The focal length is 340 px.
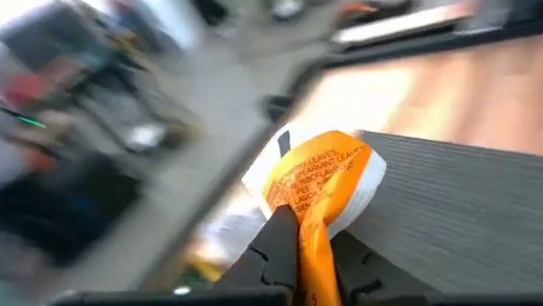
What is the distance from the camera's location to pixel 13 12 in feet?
10.341

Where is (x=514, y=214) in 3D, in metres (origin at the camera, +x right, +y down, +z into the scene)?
(0.227, 0.057, 0.307)

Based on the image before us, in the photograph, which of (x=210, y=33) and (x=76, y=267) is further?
(x=210, y=33)

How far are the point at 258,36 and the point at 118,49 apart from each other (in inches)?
76.57

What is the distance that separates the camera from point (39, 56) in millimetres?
3105

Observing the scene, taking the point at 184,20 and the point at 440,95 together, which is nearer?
the point at 440,95

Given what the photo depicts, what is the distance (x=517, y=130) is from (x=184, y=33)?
4636mm

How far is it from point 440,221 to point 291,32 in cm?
413.7

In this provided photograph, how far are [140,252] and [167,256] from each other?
2006 mm

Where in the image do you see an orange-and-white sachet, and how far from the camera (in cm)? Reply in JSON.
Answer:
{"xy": [317, 186], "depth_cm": 10.0}

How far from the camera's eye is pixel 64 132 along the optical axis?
2975 millimetres

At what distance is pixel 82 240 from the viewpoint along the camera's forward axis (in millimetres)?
2558

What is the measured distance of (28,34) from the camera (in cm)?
304.6

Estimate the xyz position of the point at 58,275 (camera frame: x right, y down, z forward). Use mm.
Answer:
(-1679, 964, 2600)

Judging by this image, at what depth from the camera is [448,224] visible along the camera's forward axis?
0.334 m

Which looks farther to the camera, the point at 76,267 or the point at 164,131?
the point at 164,131

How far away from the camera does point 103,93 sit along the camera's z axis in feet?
11.084

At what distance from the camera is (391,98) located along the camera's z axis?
22.04 inches
